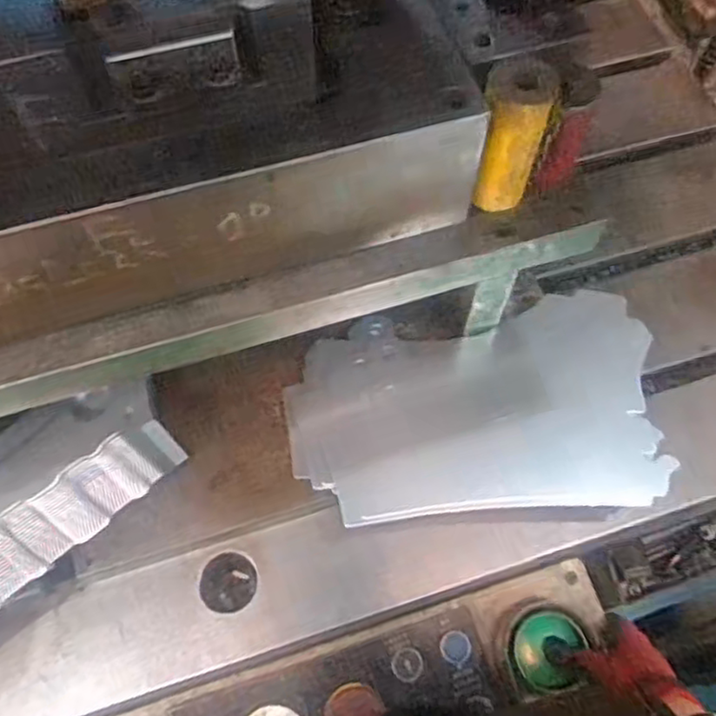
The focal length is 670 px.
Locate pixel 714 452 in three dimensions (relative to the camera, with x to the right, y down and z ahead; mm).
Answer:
(393, 104, 737)

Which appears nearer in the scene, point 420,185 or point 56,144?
point 56,144

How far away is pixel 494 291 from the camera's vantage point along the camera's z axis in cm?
60.6

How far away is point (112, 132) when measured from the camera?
416 mm

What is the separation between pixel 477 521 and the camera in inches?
25.21

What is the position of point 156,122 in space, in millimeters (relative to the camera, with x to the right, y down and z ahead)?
(-125, -147, 417)

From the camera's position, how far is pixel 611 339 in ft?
2.163

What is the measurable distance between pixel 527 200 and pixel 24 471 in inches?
18.62

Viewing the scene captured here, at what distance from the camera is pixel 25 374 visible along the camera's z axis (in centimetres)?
49.2

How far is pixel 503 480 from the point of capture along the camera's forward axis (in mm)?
637

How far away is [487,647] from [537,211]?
0.413m

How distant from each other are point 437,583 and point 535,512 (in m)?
0.116

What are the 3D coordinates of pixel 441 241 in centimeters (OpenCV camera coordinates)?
(6.9, -9.6, 55.0)

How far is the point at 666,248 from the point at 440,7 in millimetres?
463

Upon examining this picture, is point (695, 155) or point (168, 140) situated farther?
point (695, 155)

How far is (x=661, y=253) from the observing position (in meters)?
0.829

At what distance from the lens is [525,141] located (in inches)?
19.41

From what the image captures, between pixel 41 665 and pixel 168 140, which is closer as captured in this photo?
pixel 168 140

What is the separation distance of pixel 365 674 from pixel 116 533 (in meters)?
0.271

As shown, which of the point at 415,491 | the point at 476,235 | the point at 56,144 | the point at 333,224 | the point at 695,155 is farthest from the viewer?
the point at 695,155

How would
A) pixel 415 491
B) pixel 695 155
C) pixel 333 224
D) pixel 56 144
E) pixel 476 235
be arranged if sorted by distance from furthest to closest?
pixel 695 155 → pixel 415 491 → pixel 476 235 → pixel 333 224 → pixel 56 144

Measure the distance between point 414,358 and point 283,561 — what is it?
23.0 centimetres

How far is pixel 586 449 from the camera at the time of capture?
63.9cm
